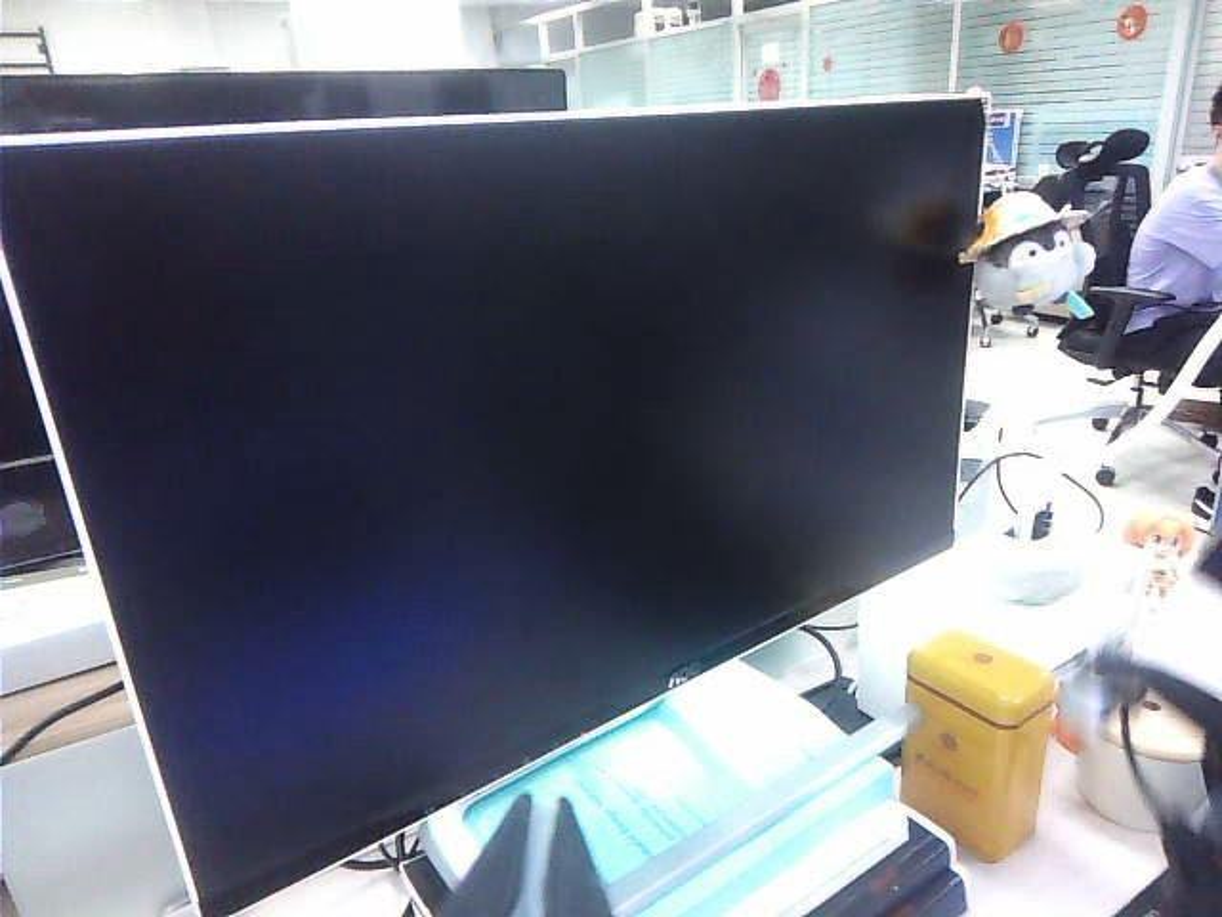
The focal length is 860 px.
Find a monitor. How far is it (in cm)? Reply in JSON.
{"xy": [497, 459], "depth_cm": 38.7}
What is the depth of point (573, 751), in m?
0.579
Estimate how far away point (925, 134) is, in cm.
48.4
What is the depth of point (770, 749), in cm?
57.1
